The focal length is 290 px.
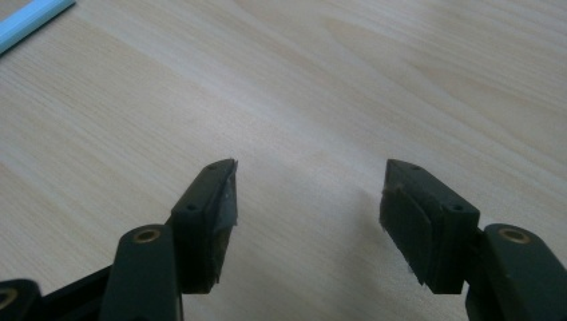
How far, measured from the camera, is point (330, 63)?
0.145 metres

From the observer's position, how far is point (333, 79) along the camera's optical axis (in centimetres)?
14.2

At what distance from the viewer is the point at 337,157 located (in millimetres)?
130

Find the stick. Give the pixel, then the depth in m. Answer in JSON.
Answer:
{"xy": [31, 20], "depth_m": 0.155}

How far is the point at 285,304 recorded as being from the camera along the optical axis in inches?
4.44

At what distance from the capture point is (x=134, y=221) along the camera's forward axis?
12.5 centimetres

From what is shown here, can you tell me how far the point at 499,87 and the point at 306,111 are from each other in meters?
0.092

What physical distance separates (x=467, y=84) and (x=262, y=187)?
108 mm

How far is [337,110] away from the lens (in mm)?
137

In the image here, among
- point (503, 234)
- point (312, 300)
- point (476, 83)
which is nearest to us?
point (503, 234)

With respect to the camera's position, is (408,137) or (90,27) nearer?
(408,137)

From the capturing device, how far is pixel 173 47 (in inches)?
5.99

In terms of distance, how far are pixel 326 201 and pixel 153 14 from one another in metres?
0.138

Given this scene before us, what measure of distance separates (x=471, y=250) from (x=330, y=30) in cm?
12.3

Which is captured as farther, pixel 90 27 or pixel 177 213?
pixel 90 27

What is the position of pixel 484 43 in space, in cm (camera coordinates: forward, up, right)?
(14.4, 5.8, 10.0)

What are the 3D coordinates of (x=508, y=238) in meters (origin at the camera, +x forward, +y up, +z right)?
(0.063, -0.017, 0.049)

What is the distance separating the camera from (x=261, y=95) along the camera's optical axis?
141 mm
